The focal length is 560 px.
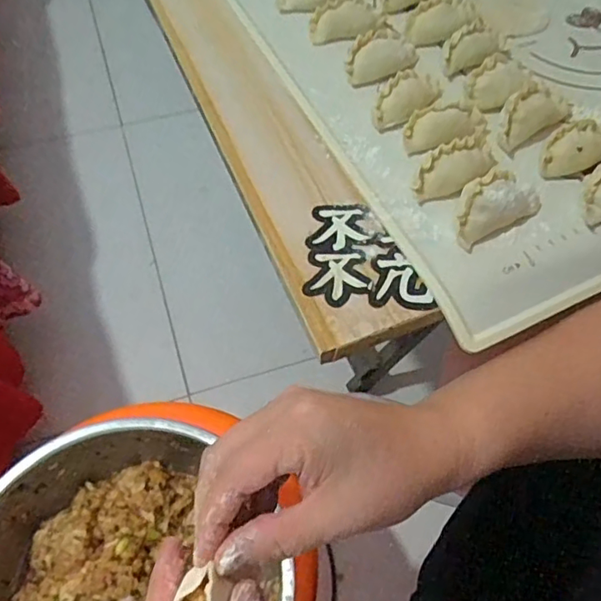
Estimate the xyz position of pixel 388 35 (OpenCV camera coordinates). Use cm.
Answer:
(6.3, -18.8, 40.8)

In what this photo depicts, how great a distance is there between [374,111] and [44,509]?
38.5cm

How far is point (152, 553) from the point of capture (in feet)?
1.41

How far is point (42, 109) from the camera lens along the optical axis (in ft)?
3.75

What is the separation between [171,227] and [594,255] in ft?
2.50

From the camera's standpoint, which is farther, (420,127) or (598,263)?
(420,127)

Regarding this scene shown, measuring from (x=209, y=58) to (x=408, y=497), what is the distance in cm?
33.2

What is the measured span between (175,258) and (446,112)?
651mm

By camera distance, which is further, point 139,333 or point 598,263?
point 139,333

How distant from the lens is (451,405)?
27.6 centimetres

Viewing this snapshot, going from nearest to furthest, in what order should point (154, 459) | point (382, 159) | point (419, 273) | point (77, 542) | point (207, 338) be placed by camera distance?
1. point (419, 273)
2. point (382, 159)
3. point (77, 542)
4. point (154, 459)
5. point (207, 338)

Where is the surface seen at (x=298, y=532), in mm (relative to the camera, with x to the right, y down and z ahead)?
(-1, 100, 238)

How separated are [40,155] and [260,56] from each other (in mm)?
871

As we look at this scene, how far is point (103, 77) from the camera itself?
1.23 meters

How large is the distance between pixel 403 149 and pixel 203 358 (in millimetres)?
559

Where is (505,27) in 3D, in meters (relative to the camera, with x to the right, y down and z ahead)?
(0.155, -0.205, 0.428)

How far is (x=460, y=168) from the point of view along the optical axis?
1.134 feet

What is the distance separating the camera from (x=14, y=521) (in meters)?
0.42

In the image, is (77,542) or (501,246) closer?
(501,246)

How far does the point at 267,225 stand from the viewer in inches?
13.41

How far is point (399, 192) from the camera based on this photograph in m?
0.35

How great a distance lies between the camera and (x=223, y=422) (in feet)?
1.73

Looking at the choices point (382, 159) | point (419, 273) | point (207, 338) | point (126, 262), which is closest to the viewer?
point (419, 273)
